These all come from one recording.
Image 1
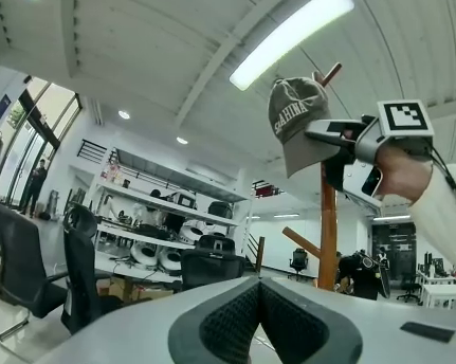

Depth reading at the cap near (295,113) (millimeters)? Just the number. 253
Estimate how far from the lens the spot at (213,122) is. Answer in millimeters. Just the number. 2448
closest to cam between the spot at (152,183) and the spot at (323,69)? spot at (323,69)
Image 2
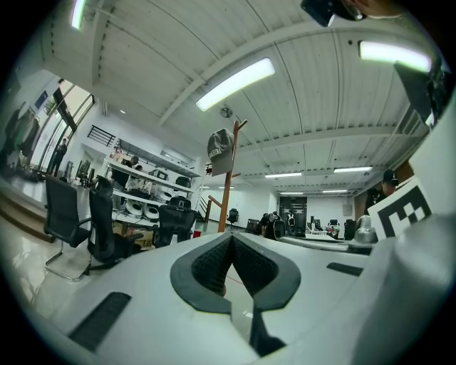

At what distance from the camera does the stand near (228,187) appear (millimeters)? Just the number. 516
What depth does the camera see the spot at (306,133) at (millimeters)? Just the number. 1755
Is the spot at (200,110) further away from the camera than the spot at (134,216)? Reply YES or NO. YES.
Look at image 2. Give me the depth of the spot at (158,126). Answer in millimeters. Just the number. 2023
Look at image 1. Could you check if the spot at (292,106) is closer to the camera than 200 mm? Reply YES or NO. NO.
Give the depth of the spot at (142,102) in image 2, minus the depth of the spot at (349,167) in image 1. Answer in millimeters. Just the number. 1355
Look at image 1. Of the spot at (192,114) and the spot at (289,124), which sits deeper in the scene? spot at (192,114)
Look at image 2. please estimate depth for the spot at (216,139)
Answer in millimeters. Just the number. 494
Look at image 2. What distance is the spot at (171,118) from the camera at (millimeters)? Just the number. 2026
